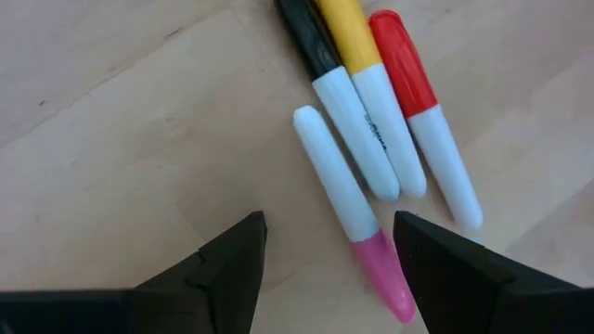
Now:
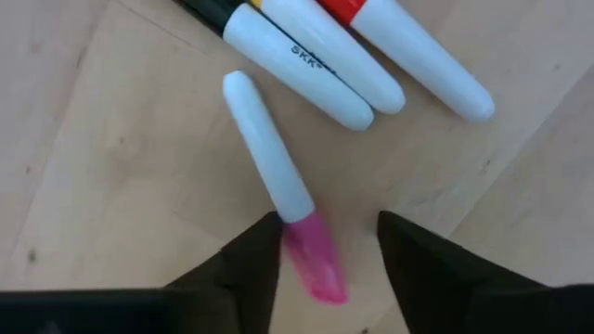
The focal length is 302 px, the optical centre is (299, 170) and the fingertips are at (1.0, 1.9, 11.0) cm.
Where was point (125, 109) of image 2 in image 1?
[187, 95]
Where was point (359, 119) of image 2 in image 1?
[388, 191]
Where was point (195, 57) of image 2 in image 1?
[275, 83]
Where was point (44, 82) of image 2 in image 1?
[120, 34]
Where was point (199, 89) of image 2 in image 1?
[264, 109]
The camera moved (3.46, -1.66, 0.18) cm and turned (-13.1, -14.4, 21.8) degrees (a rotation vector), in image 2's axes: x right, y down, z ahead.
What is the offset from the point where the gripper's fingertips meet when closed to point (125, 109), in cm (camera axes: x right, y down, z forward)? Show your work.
Match in image 1: (187, 95)
Lens distortion: small
Corrected for the turn = (187, 95) rotated by (13.1, 14.4, -21.8) degrees = (229, 60)
Shift in x = 229 - 125 = 104 px
Pixels from centre = 229 - 299 = -70 px
Depth = (focal length × move right - pixels from centre × move ahead) / shift = (302 × 3.46 - (-70) × 0.18) / 104 = (1044.92 - (-12.6)) / 104 = 1057.52 / 104 = 10.2 cm
Right of the camera = (x - centre x) × depth / focal length = (125 - 299) × 10.2 / 302 = -5.9 cm
Down from the camera = (y - centre y) × depth / focal length = (109 - 170) × 10.2 / 302 = -2.1 cm
Offset = (right, down, depth) - fingertips = (-5.9, -2.1, 10.2) - (1.0, 1.9, 11.0) = (-6.9, -4.0, -0.8) cm
Is that point where the fingertips would close? no
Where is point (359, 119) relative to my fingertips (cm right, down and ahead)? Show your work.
Match in image 1: (388, 191)
Lens distortion: small
Corrected for the turn = (388, 191) rotated by (13.1, 14.4, -21.8) degrees = (469, 65)
Shift in x = 469 - 359 = 110 px
Pixels from centre = 469 - 299 = 170 px
Depth = (focal length × move right - pixels from centre × move ahead) / shift = (302 × 3.46 - 170 × 0.18) / 110 = (1044.92 - 30.6) / 110 = 1014.32 / 110 = 9.2 cm
Right of the camera = (x - centre x) × depth / focal length = (359 - 299) × 9.2 / 302 = 1.8 cm
Down from the camera = (y - centre y) × depth / focal length = (119 - 170) × 9.2 / 302 = -1.6 cm
Offset = (right, down, depth) - fingertips = (1.8, -1.6, 9.2) - (1.0, 1.9, 11.0) = (0.8, -3.5, -1.8) cm
Is that point where the fingertips would close? no
